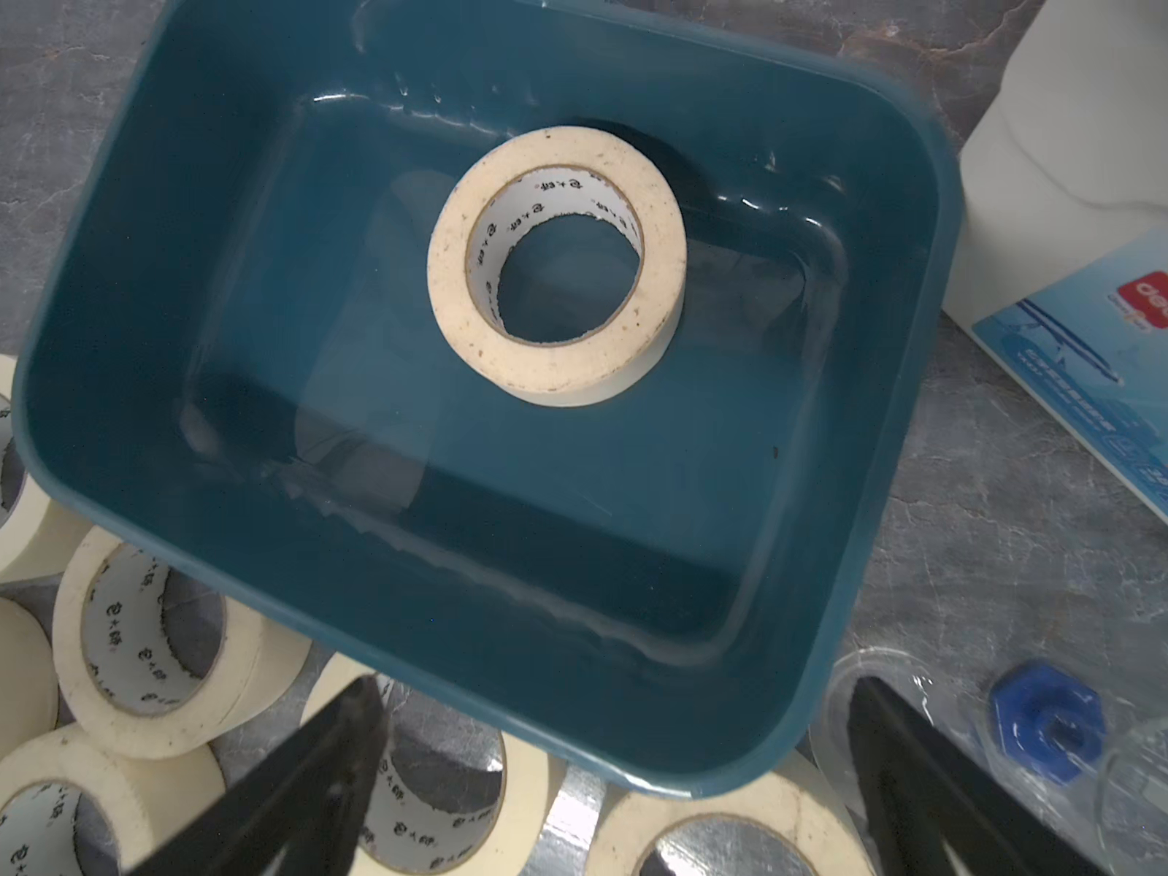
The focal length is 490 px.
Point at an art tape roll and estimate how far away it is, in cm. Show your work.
Pixel: (558, 171)
Endpoints: (540, 404), (573, 127)
Span in pixels = √((573 - 540)² + (404 - 127)²) = 279 px
True span ≈ 11.7 cm
Depth = focal length × true span / span in pixels = 490 × 11.7 / 279 = 20.5 cm
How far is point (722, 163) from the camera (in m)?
0.227
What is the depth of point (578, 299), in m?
0.255
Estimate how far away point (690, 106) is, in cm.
20.8
